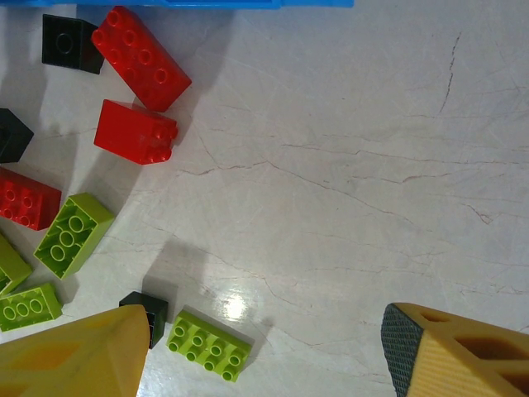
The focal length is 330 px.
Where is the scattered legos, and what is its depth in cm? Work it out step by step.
Location: (136, 133)
Edges: (99, 122), (171, 146)
Apparent size = √((171 - 99)² + (146 - 122)²) = 76 px
Actual size ≈ 4.9 cm
Distance = focal length × actual size / apparent size = 330 × 4.9 / 76 = 21.3 cm
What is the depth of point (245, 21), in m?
0.212
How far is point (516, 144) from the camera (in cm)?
19.1
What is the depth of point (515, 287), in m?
0.206
